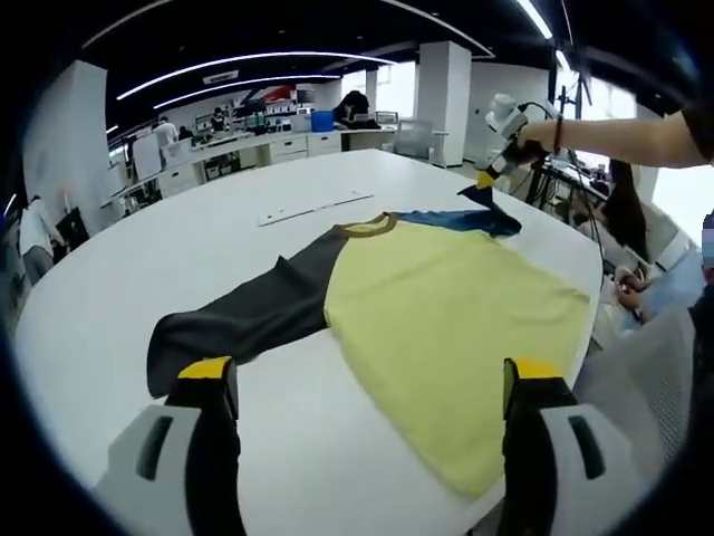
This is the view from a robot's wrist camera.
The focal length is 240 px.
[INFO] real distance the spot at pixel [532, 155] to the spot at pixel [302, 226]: 0.464 m
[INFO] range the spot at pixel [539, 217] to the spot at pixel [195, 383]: 0.766 m
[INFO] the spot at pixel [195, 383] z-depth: 0.065 m
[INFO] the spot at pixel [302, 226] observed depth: 0.454 m
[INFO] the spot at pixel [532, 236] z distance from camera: 0.451 m
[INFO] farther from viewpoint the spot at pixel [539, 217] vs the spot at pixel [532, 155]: the spot at pixel [539, 217]
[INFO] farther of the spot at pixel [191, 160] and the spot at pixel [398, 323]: the spot at pixel [191, 160]
